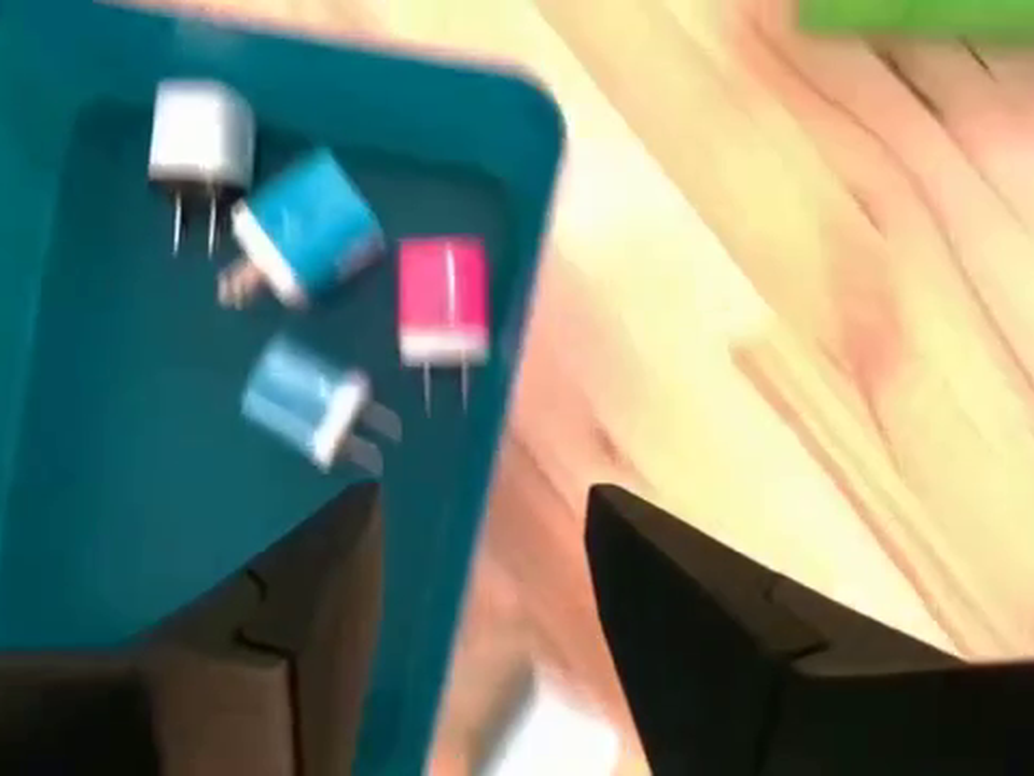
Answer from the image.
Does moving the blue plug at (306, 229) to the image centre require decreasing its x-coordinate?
no
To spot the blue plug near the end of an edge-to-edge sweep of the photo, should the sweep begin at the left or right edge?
right
